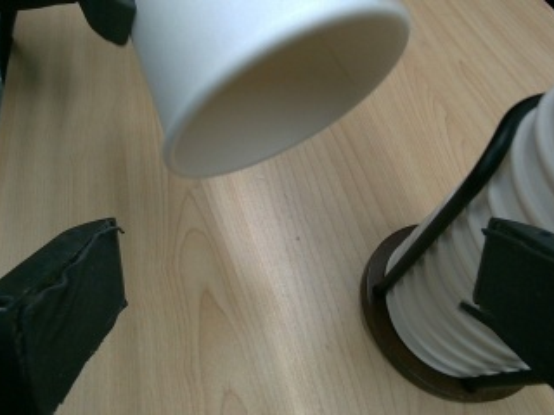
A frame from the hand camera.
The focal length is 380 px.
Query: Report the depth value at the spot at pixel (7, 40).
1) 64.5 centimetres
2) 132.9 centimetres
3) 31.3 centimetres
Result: 3)
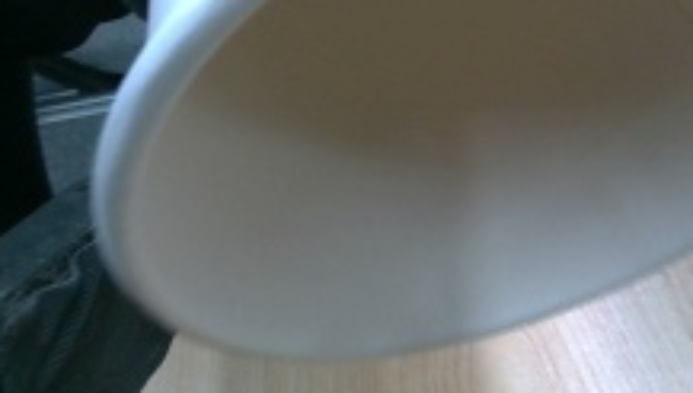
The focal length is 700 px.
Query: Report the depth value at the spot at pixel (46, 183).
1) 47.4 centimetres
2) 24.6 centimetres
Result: 1)
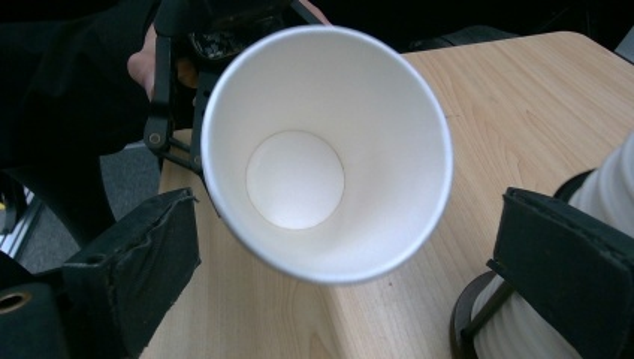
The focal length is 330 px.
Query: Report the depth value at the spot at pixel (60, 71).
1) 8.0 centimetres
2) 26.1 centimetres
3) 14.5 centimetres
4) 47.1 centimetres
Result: 2)
